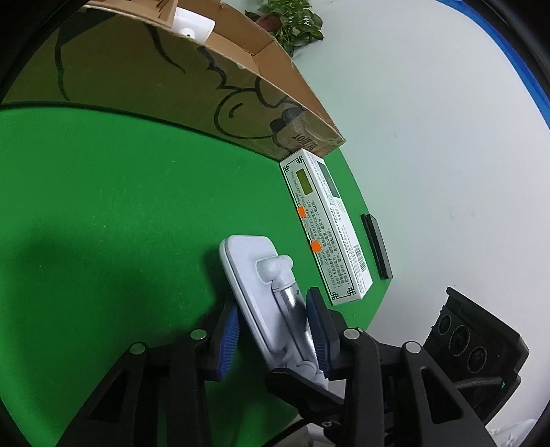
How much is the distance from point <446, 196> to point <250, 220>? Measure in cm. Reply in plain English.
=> From point <446, 196> to point <250, 220> it is 61.7 centimeters.
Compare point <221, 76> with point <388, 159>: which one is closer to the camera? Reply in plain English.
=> In the comparison between point <221, 76> and point <388, 159>, the closer to the camera is point <221, 76>.
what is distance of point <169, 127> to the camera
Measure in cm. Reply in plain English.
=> The distance from the camera to point <169, 127> comes out to 13.3 centimeters.
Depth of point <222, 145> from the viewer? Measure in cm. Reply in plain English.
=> The distance from the camera to point <222, 145> comes out to 17.5 centimeters.
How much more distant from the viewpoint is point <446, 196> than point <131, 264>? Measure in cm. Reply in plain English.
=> Along the optical axis, point <446, 196> is offset behind point <131, 264> by 38.1 centimeters.
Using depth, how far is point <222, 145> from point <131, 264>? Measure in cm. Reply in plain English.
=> Point <222, 145> and point <131, 264> are 13.3 centimeters apart.
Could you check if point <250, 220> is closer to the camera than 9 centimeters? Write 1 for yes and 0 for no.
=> 0
